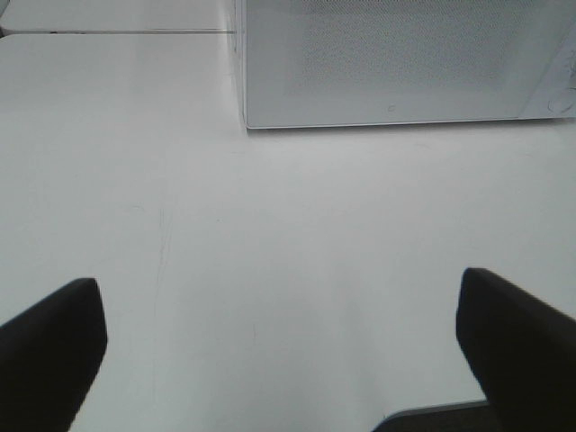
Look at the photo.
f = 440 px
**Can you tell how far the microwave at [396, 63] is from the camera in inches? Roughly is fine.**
19 inches from the camera.

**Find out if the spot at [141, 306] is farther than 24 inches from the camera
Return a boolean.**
false

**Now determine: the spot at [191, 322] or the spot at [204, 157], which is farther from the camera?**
The spot at [204, 157] is deeper.

